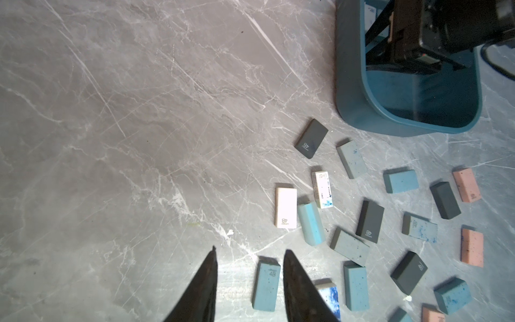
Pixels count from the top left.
> Along the gripper's forward direction, how far do the fingertips have left to the small printed box near (319, 177)?
Roughly 0.128 metres ahead of the tips.
> Give me the side offset to the small printed box near (319, 177), measured from the fingertips.
From here, 0.084 metres to the right.
> left/right + up/down from the gripper axis to the dark teal storage box near (397, 104)
Adjust 0.220 metres to the right and 0.033 metres up.
> am I lined up on the light blue eraser near (308, 209) to within 0.039 metres
Return a boolean.
False
> Moving forward 0.05 metres along where it's aimed, does the hand stay short of the light blue eraser near (308, 209)? Return a boolean.
True
